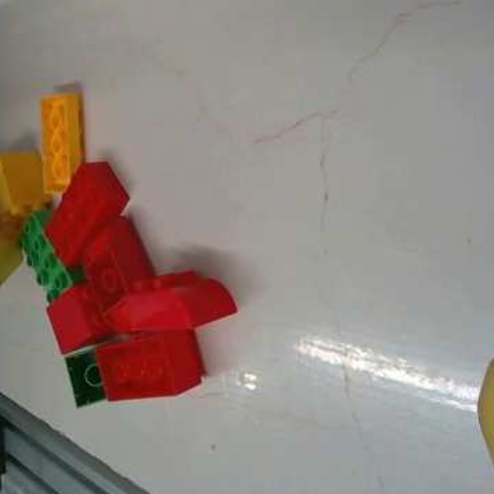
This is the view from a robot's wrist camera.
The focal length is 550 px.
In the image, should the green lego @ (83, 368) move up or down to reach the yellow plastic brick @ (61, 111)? up
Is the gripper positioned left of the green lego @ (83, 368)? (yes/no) No
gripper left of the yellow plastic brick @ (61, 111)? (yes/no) No
